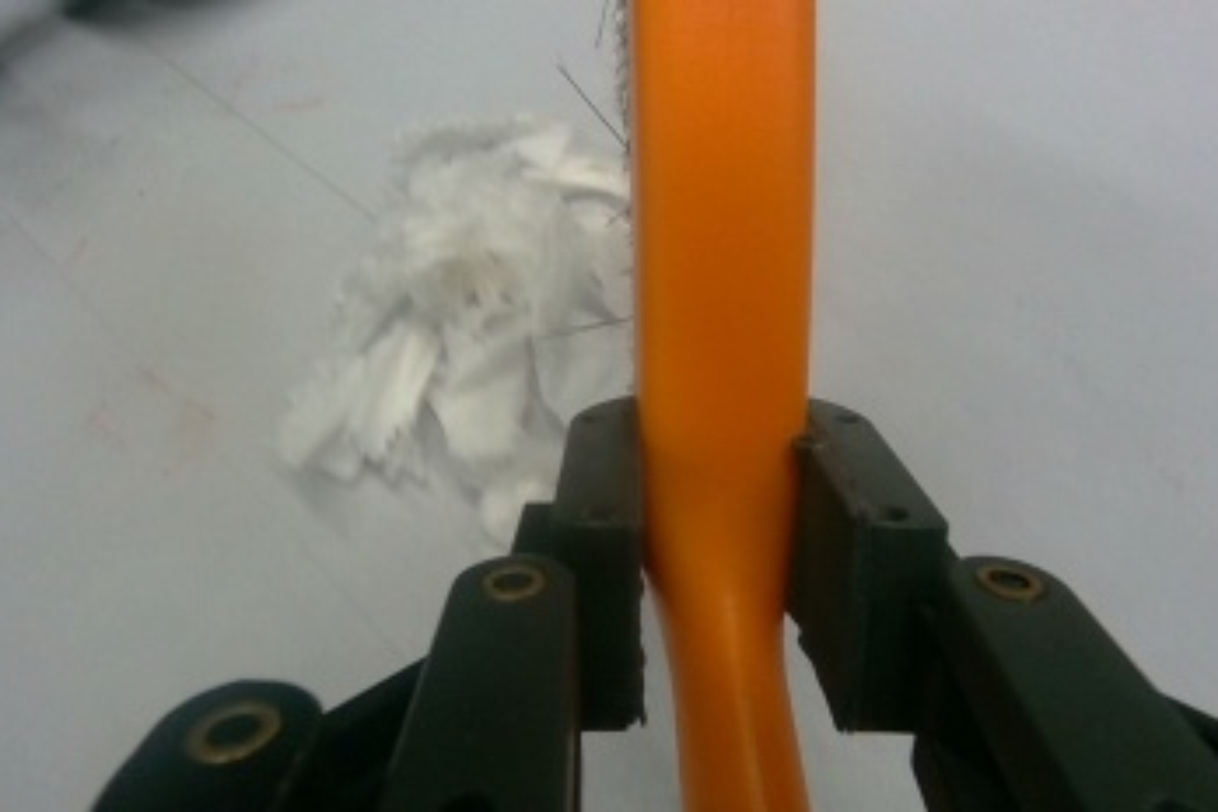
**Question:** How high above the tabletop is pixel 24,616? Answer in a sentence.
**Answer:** Its height is 0.0 in.

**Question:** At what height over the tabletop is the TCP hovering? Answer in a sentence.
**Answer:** The tips are 3.6 in up.

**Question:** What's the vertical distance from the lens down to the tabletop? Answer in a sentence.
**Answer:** The camera is at 7.7 in.

